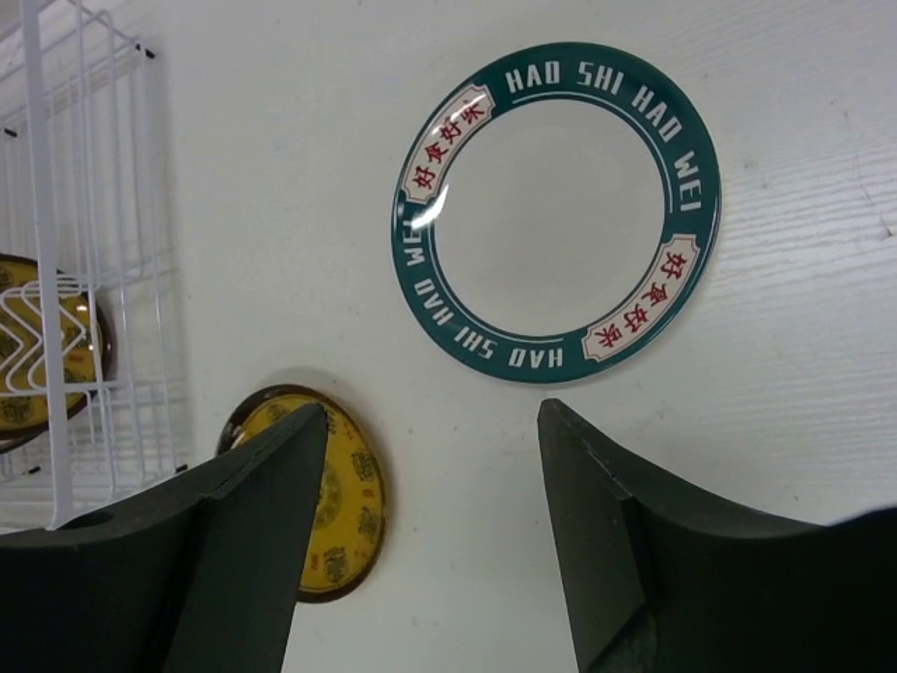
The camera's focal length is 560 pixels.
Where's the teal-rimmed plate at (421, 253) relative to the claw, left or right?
left

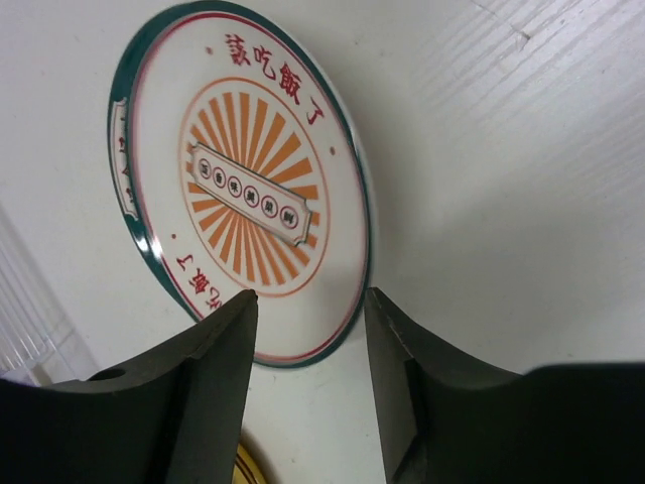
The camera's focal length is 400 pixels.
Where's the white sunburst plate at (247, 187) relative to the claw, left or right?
left

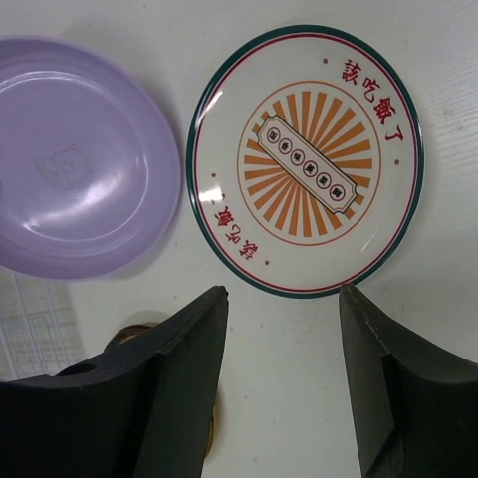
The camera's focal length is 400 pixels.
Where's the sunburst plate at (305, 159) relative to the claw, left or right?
right

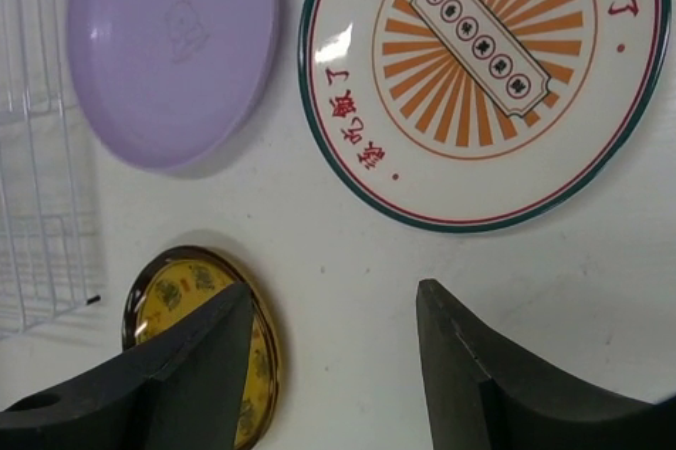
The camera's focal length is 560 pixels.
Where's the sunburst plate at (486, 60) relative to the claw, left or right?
right

